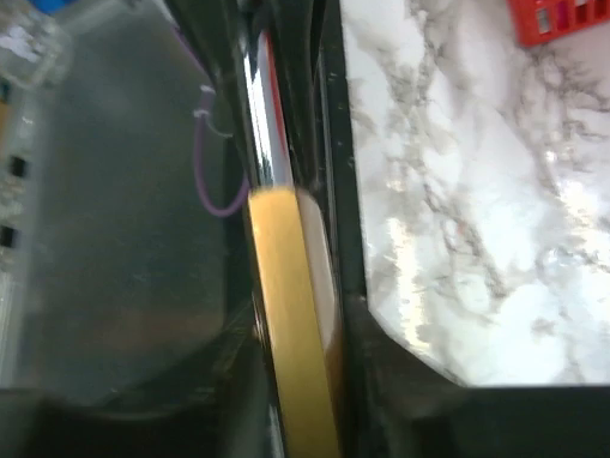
> Which is nearest the camera out of the point at x=390, y=242 and the point at x=157, y=203?
a. the point at x=157, y=203 b. the point at x=390, y=242
b
> Work out which of the point at x=340, y=251 and the point at x=325, y=392 is closer to the camera.
a. the point at x=325, y=392 b. the point at x=340, y=251
a
> Work out how far the point at x=579, y=134 is from the camera's viewpoint.
a. 8.5 cm b. 18.0 cm c. 38.4 cm d. 81.6 cm
c
> How far is the point at x=382, y=284 from me, looking through this camera?
a. 42.6 cm b. 27.8 cm
a
> Compute the norm of the vector from the point at x=390, y=242 to the point at x=325, y=392.
a. 36.2 cm b. 24.9 cm c. 17.1 cm d. 11.7 cm
a
